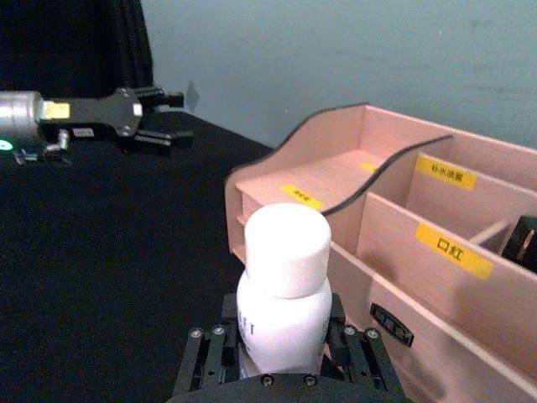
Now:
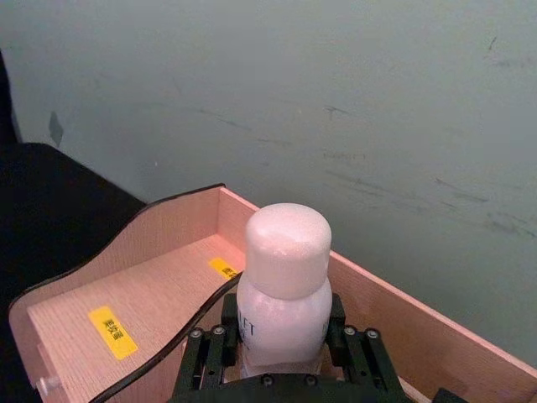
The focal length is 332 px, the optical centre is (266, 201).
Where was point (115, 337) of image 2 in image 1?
[305, 199]
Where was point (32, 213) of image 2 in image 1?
[189, 155]
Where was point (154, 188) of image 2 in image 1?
[283, 134]
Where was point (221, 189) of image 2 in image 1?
[366, 107]
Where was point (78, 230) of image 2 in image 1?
[227, 166]
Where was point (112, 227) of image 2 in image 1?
hidden
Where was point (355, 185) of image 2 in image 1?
[497, 95]
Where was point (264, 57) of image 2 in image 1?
out of view
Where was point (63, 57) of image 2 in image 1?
[204, 30]
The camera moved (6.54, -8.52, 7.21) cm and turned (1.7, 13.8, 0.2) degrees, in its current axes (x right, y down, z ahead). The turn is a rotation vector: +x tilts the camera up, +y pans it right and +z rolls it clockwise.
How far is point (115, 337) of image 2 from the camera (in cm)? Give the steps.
Same point in image 1: (305, 199)
Lens distortion: small
Without the rotation = (305, 199) rotated by (-1.7, -13.8, -0.2) degrees = (225, 209)
Disparity in y = 209 - 337 = -128 px
Pixels from centre = 209 - 201 = 8 px
Depth = (focal length × move down - pixels from centre × move ahead) / disparity = (332 × (-8.52) - 8 × 7.21) / (-128) = (-2828.64 - 57.68) / (-128) = -2886.32 / (-128) = 22.5 cm
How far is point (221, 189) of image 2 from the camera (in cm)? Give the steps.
Same point in image 1: (366, 107)
Lens distortion: small
Without the rotation = (366, 107) rotated by (-1.7, -13.8, -0.2) degrees = (282, 121)
Disparity in y = 121 - 189 = -68 px
Pixels from centre = 121 - 201 = -80 px
Depth = (focal length × move down - pixels from centre × move ahead) / disparity = (332 × (-8.52) - (-80) × 7.21) / (-68) = (-2828.64 - (-576.8)) / (-68) = -2251.84 / (-68) = 33.1 cm
